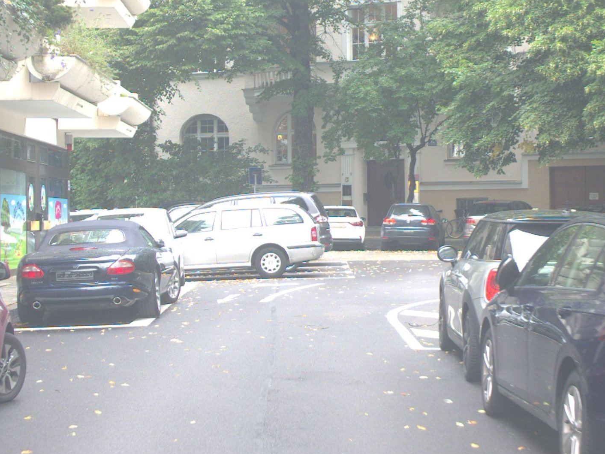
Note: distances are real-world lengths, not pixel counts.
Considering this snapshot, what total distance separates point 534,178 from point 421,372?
40.4m

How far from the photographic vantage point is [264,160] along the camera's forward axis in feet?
170

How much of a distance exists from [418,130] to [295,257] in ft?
59.1

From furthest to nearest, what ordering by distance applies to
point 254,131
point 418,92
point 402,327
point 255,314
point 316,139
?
point 254,131
point 316,139
point 418,92
point 255,314
point 402,327

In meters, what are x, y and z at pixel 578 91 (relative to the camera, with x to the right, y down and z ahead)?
(7.57, -3.70, 40.31)

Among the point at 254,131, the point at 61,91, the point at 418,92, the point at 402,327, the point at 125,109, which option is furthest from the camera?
the point at 254,131

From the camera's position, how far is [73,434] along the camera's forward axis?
9.65m

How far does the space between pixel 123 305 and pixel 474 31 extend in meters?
27.5

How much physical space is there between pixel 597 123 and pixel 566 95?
116 cm

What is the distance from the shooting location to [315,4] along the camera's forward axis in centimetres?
4904

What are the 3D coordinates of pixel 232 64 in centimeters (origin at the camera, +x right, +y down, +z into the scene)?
(-234, -540, 4913)

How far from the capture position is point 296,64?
46.6 m

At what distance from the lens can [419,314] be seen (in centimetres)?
1894

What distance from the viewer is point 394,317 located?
18.5 meters

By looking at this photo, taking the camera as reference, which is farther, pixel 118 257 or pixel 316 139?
pixel 316 139

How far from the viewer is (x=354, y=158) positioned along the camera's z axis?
185ft

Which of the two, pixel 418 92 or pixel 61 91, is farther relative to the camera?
pixel 418 92

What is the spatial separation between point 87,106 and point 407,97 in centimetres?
1955

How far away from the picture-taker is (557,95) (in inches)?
1601

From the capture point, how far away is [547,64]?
141 feet

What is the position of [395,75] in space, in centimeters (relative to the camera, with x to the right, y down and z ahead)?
(287, -467, 4553)

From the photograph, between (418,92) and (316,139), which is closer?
(418,92)

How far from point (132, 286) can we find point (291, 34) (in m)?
31.7
